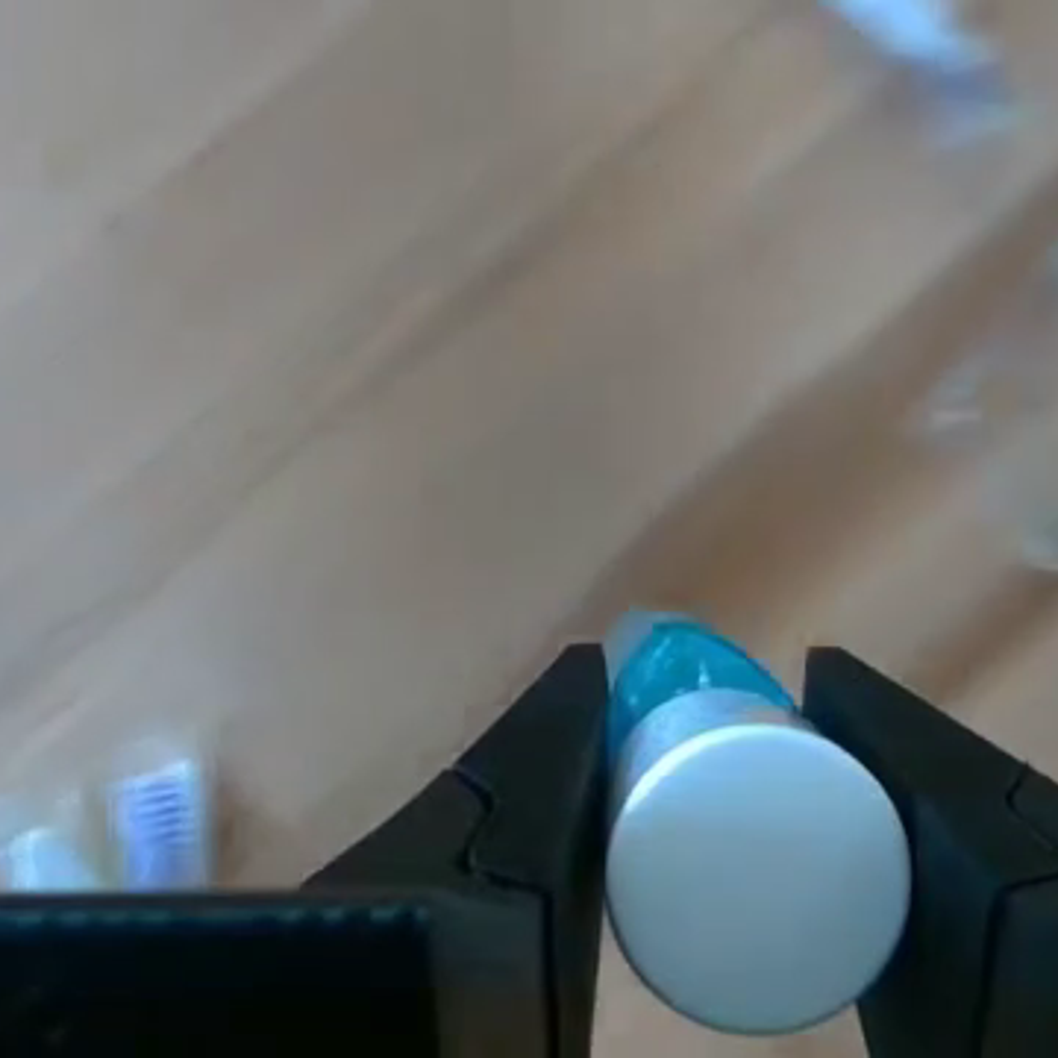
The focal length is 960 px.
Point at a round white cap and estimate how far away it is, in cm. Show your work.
Location: (759, 877)
Edge pixels: (650, 771), (865, 985)
Apparent size = √((865 − 650)² + (985 − 771)²) = 303 px
Actual size ≈ 2.2 cm
Distance = focal length × actual size ÷ apparent size = 960 × 2.2 ÷ 303 = 7.0 cm
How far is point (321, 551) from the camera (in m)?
0.230
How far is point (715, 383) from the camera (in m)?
0.236
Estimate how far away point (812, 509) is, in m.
0.238
